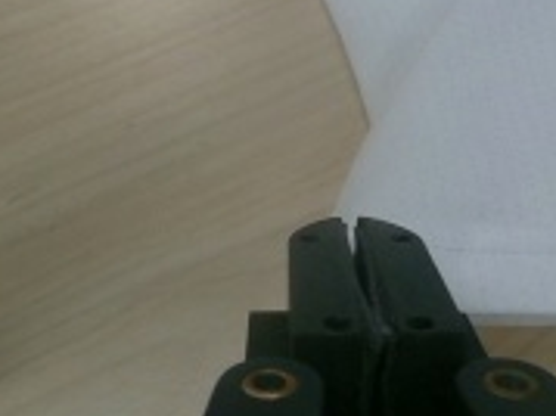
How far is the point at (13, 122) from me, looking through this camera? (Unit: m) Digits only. 0.159
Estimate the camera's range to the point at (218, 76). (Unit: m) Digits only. 0.167
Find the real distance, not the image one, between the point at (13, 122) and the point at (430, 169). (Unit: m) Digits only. 0.096
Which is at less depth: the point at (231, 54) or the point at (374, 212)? point at (374, 212)
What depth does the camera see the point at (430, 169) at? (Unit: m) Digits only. 0.143
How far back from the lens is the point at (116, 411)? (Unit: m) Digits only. 0.124
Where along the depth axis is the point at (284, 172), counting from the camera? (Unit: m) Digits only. 0.152
